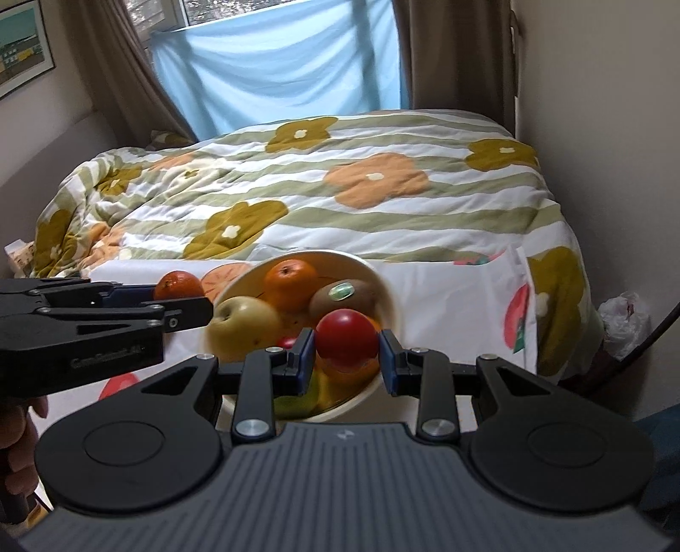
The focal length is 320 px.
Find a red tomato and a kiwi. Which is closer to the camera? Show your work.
Red tomato: at (345, 340), depth ≈ 12.8 cm
Kiwi: at (343, 294), depth ≈ 29.1 cm
Depths: 12.8 < 29.1
Answer: red tomato
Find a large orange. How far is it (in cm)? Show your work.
Pixel: (289, 286)
Edge pixels: (268, 270), (311, 297)
Span in the image = √((311 - 268)² + (297 - 270)²) = 51 px
Physical span ≈ 5.3 cm
Depth = focal length × physical span / span in the image = 320 × 5.3 / 51 = 33.3 cm
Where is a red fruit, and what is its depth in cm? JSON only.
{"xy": [178, 284], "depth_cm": 18.0}
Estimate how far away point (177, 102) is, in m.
1.473
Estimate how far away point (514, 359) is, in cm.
22.4
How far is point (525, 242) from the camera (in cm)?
58.2
